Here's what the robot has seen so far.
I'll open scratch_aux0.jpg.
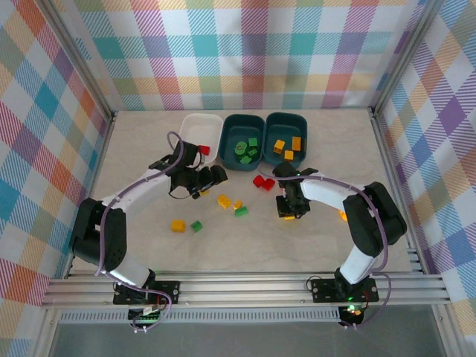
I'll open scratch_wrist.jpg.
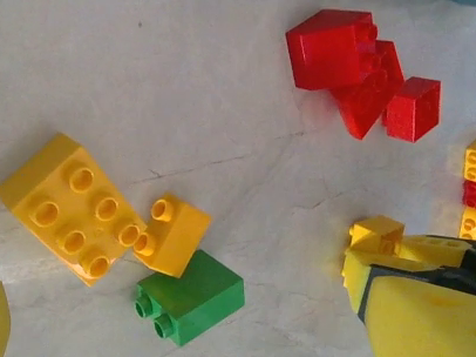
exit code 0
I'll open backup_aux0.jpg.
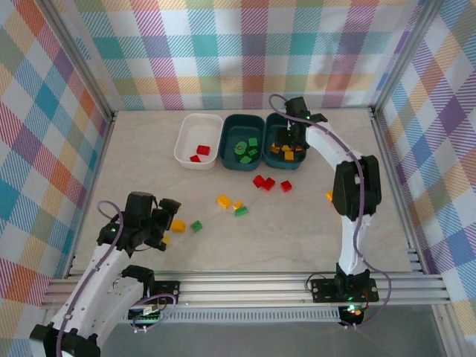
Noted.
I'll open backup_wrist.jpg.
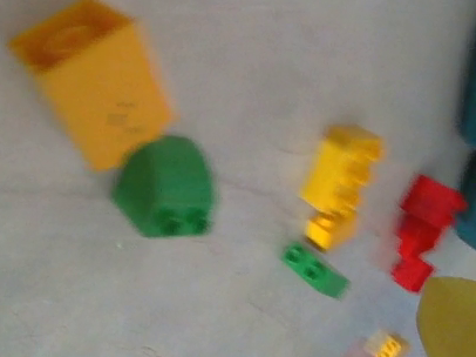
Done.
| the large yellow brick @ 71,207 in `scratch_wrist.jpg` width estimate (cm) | 3.1 |
